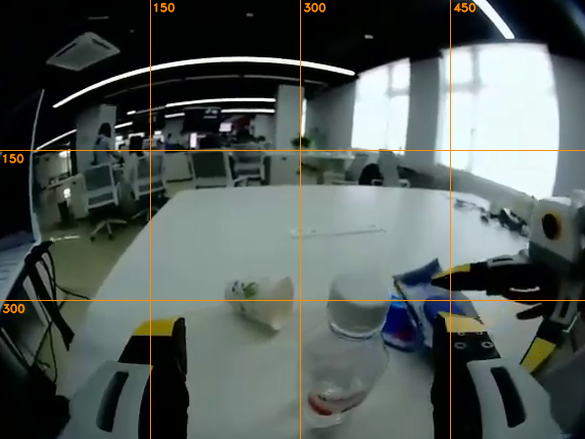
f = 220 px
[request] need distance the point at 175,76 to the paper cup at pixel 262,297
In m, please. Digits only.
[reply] 5.54
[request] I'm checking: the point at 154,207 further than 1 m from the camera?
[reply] yes
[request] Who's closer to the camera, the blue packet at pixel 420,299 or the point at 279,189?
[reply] blue packet at pixel 420,299
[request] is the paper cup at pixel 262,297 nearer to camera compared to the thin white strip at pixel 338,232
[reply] yes
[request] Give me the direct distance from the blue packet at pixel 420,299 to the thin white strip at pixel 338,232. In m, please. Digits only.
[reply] 0.35
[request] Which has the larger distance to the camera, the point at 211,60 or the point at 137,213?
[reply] point at 211,60
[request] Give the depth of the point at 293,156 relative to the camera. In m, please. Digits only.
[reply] 3.24
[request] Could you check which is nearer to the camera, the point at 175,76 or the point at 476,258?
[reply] point at 476,258
